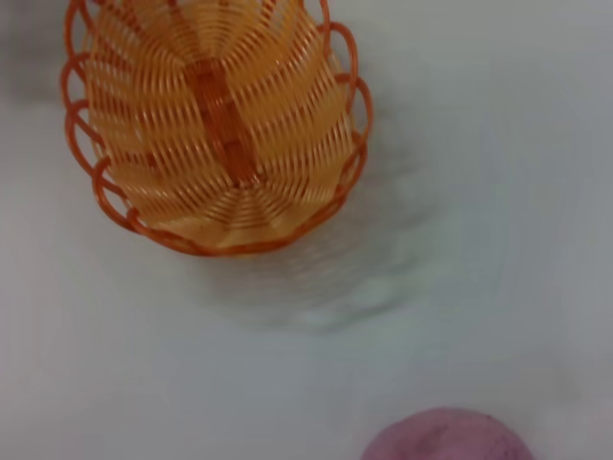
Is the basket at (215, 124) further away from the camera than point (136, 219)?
Yes
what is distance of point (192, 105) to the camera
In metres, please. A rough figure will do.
Roughly 0.28 m
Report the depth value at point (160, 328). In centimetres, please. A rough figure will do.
Roughly 25 cm
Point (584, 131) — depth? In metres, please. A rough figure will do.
Roughly 0.28 m
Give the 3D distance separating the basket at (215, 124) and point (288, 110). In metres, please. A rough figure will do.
Roughly 0.04 m
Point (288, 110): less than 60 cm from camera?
Yes
